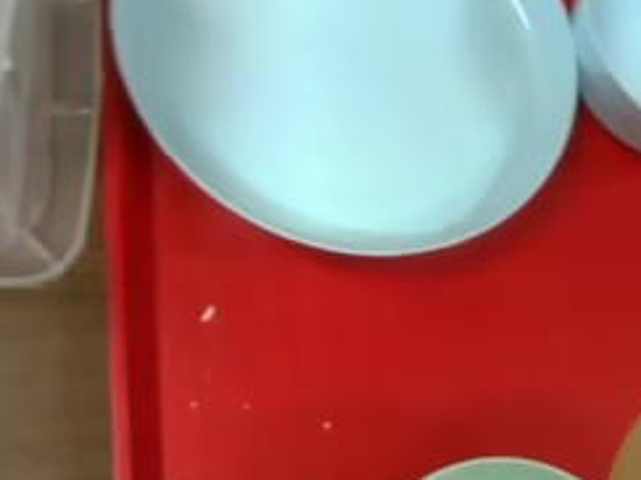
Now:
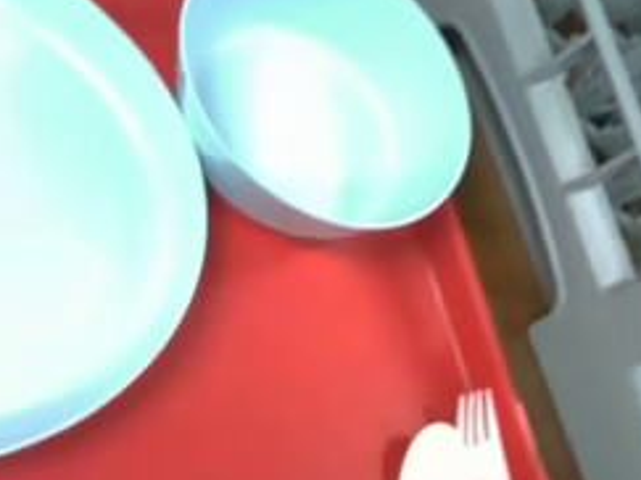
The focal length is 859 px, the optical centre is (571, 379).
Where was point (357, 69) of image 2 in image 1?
out of view
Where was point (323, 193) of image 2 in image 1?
out of view
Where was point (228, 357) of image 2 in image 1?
[564, 236]
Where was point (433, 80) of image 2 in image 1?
out of view
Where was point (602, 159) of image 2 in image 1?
out of view
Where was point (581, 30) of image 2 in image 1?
out of view
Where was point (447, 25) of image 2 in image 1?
out of view
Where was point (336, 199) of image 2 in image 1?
out of view
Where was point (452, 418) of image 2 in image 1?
out of view
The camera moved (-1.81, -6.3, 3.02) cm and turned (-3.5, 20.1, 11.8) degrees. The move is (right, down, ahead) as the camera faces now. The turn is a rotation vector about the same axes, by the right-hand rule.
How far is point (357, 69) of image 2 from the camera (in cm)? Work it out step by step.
In image 1: out of view, so can't triangulate
Depth ≈ 37.8 cm
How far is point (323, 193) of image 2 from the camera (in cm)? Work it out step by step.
In image 1: out of view, so can't triangulate
Depth ≈ 36.2 cm
